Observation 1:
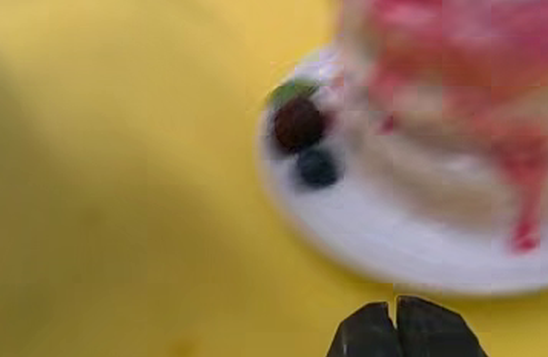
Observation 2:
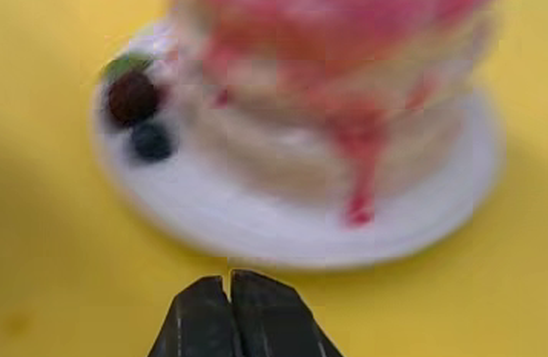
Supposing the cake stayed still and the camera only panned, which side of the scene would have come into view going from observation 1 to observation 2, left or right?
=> Right
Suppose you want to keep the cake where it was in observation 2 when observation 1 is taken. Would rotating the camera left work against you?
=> Yes
